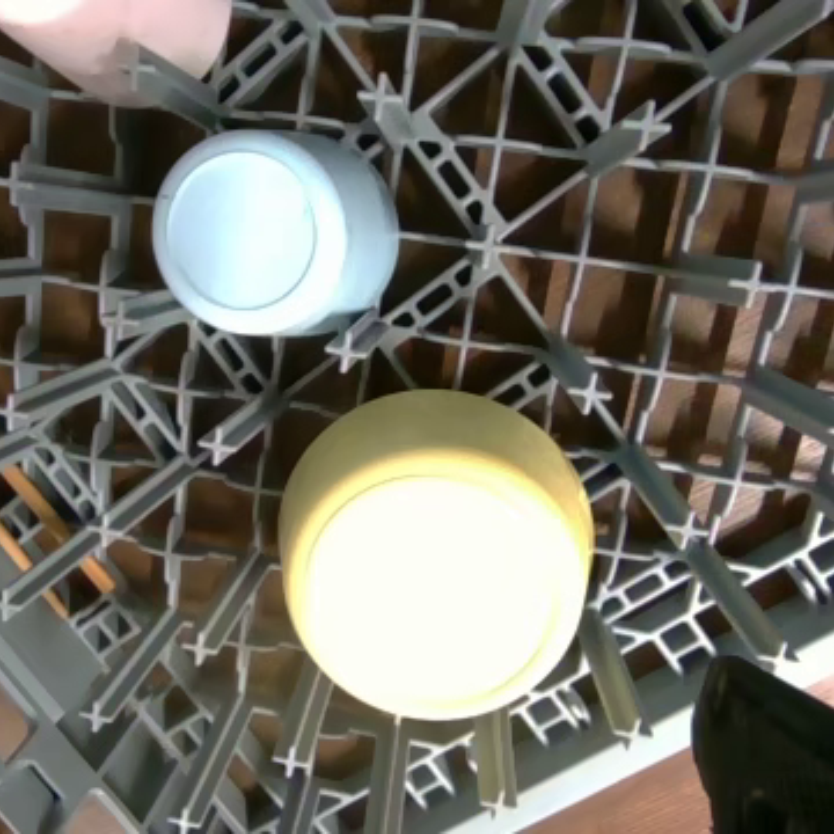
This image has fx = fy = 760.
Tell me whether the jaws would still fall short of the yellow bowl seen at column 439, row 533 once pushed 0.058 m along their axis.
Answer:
yes
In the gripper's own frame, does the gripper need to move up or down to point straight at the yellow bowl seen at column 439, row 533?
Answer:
Move down.
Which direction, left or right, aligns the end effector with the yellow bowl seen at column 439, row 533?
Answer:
Easy: right.
